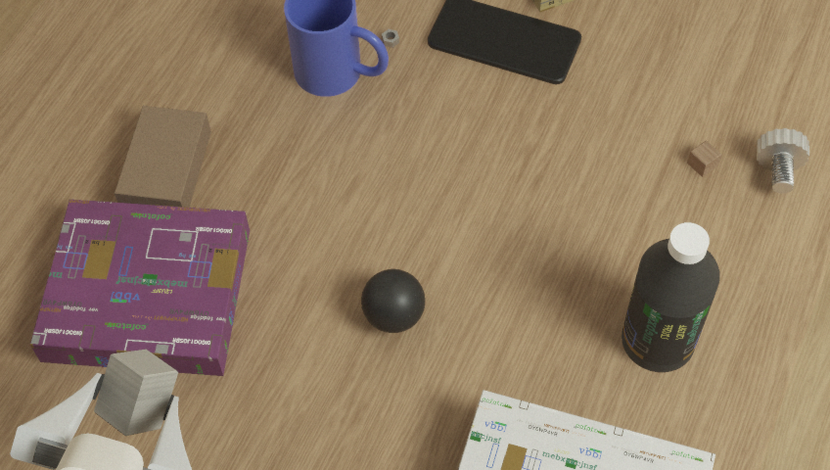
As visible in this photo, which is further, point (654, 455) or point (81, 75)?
point (81, 75)

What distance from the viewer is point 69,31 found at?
4.471 ft

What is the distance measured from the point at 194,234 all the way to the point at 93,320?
119mm

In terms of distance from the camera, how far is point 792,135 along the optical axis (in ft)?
4.007

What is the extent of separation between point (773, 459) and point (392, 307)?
1136mm

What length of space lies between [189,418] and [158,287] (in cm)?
12.0

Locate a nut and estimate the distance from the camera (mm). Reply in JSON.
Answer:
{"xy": [391, 41], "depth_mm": 1338}

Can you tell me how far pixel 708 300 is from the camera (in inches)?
41.39

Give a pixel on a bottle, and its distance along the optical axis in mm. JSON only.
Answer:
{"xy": [670, 300], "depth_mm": 1046}

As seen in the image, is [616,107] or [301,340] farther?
[616,107]

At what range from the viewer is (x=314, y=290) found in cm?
119.9

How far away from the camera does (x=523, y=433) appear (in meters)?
1.064

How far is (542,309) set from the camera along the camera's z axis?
118.4 cm

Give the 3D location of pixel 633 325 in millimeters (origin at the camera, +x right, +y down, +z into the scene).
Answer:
(186, 77, 1115)

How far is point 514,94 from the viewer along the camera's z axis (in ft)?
4.300

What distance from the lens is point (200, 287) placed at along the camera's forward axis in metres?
1.161

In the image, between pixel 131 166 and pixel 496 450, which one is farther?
pixel 131 166

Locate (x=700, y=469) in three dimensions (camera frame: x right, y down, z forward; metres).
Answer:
(0.227, 0.187, 1.046)

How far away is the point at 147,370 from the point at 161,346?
18.5 cm
